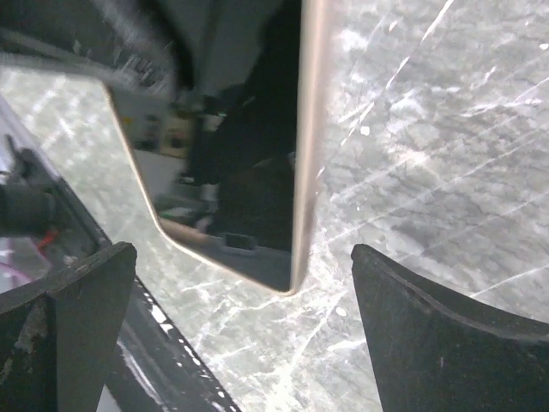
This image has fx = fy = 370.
What is the distance between the camera and the spot at pixel (509, 20)? In metres, please.
Answer: 0.254
Answer this for the image: the spot at pixel (355, 378) closer to the camera than the spot at pixel (285, 99)? (yes/no)
Answer: no
Say whether the spot at pixel (461, 331) sits closer to the lens than the spot at pixel (248, 209) does. (yes/no)
Answer: yes
